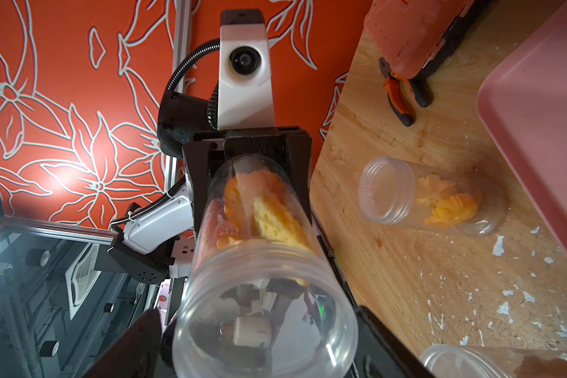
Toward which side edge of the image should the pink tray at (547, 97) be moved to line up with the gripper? left
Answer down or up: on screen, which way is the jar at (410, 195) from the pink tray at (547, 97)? down
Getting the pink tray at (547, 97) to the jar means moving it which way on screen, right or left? left
